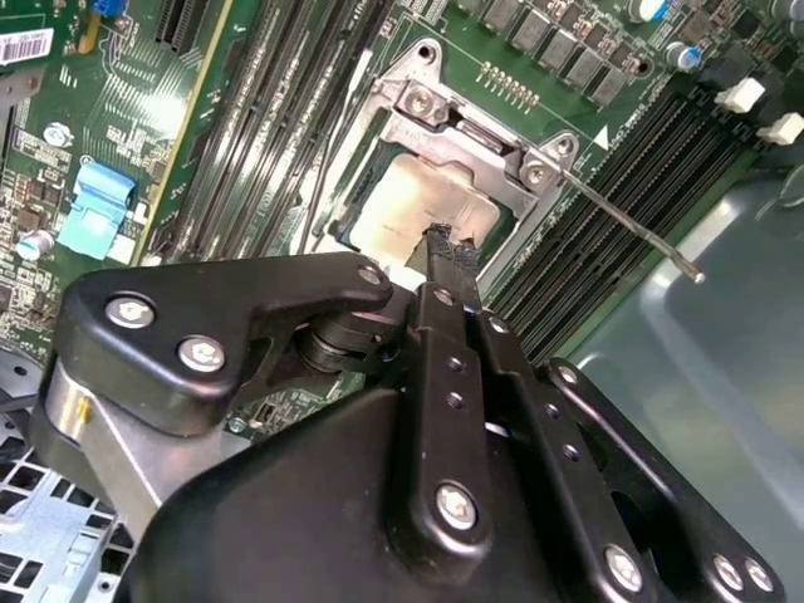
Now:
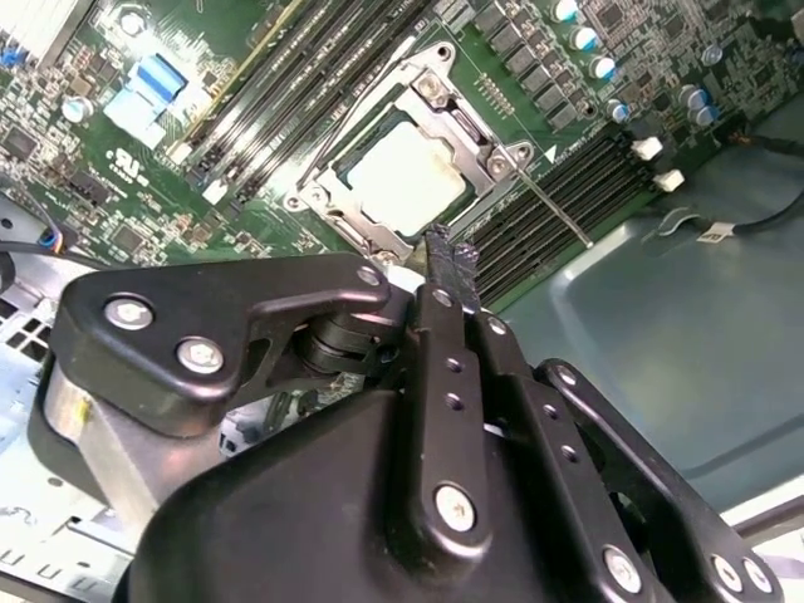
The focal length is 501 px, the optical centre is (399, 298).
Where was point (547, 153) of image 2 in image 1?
[596, 139]
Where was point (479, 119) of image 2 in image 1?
[495, 124]
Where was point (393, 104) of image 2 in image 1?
[380, 138]
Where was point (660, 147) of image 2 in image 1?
[761, 89]
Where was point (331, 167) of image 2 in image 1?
[327, 232]
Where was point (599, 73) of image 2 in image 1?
[646, 14]
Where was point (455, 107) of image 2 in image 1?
[459, 118]
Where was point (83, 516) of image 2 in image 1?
out of view
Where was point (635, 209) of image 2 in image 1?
[736, 177]
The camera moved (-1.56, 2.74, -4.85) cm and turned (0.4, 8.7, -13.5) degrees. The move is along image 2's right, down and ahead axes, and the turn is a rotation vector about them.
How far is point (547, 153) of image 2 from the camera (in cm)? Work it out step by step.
Match in image 1: (596, 139)
Lens distortion: small
Corrected for the turn = (596, 139) rotated by (-0.4, -8.7, 13.5) degrees = (542, 190)
Disparity in y = 190 - 153 = 37 px
Pixels from centre = 190 - 298 = -108 px
Depth = (focal length * move down - pixels from centre * move ahead) / disparity = (501 * 2.74 - (-108) * (-4.85)) / 37 = (1372.74 - 523.8) / 37 = 848.94 / 37 = 22.9 cm
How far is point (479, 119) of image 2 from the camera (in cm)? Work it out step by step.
Match in image 1: (495, 124)
Lens distortion: small
Corrected for the turn = (495, 124) rotated by (-0.4, -8.7, 13.5) degrees = (455, 150)
Disparity in y = 150 - 119 = 31 px
Pixels from centre = 150 - 298 = -148 px
Depth = (focal length * move down - pixels from centre * move ahead) / disparity = (501 * 2.74 - (-148) * (-4.85)) / 31 = (1372.74 - 717.8) / 31 = 654.94 / 31 = 21.1 cm
